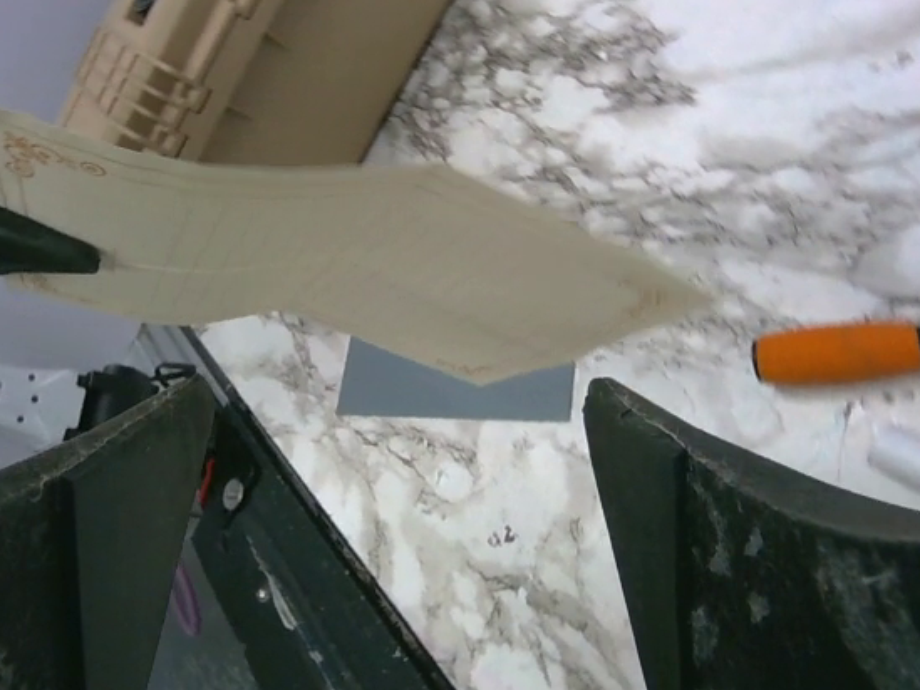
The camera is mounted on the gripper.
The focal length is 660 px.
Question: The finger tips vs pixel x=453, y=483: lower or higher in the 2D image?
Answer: Higher

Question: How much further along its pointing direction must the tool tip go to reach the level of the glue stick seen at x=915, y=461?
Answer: Approx. 3.6cm

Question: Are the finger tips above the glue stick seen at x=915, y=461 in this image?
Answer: Yes

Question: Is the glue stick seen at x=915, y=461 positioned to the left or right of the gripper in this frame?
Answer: Right

